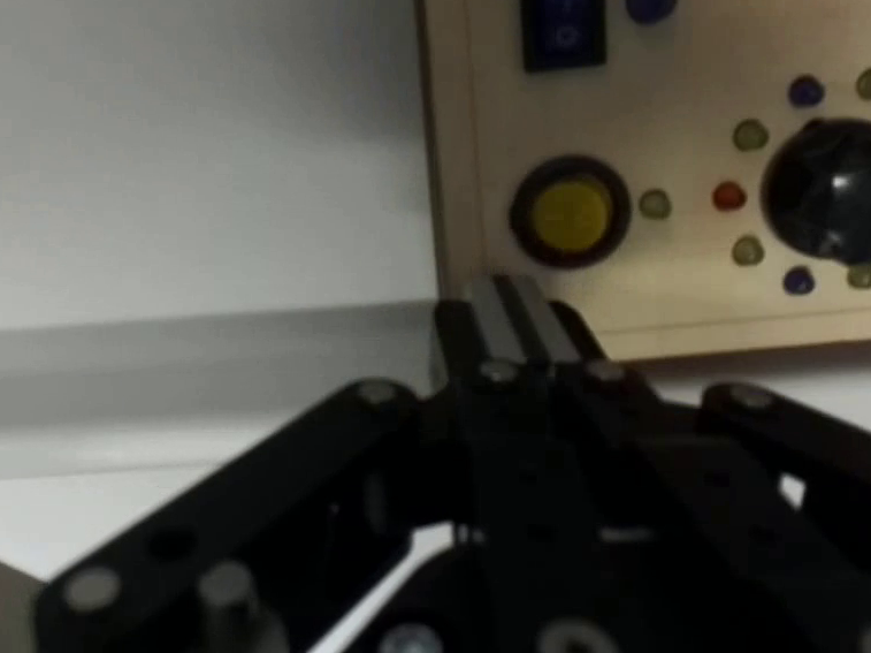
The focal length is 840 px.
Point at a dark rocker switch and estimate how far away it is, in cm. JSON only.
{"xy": [565, 7], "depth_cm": 15.2}
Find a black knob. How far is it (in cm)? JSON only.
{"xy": [855, 189], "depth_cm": 15.1}
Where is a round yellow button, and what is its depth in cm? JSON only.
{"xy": [572, 215], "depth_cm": 16.3}
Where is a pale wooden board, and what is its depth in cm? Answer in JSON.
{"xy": [689, 283], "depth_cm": 16.9}
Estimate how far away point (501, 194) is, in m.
0.165
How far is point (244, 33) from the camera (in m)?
0.181
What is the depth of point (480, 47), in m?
0.156
